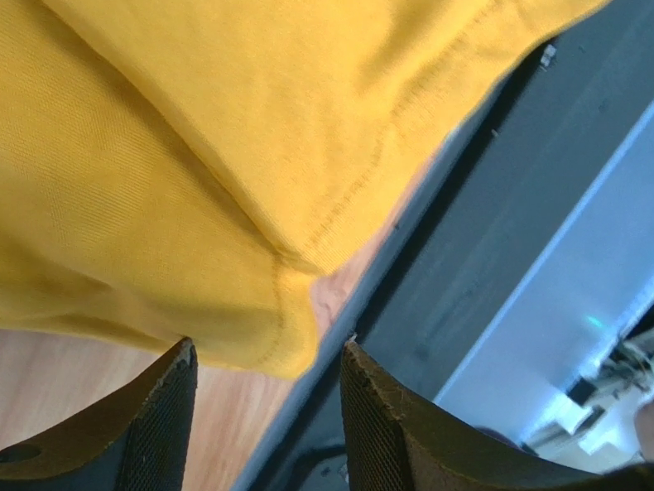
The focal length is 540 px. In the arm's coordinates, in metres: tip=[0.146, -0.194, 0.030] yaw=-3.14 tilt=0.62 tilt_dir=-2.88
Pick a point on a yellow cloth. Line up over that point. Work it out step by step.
Yellow cloth: pixel (76, 159)
Where the gripper would land: (246, 332)
Gap right in the picture ≈ -0.032 m
Gap up in the picture ≈ 0.060 m
Picture right, in the arm's axes = (cos(yaw), sin(yaw)) = (cos(-3.14), sin(-3.14)) = (-1.000, -0.002)
Picture up, in the arm's axes = (-sin(yaw), cos(yaw)) = (0.002, -1.000)
Move = gap right × picture right + gap up × picture up = -0.032 × (-1.000, -0.002) + 0.060 × (0.002, -1.000) = (0.032, -0.060) m
New position = tip + move = (0.146, -0.194) + (0.032, -0.060) = (0.178, -0.254) m
Distance to move = √(0.032² + (-0.060)²) = 0.068 m
Lined up before moving (within 0.02 m)? 0.068 ≥ 0.02, so no
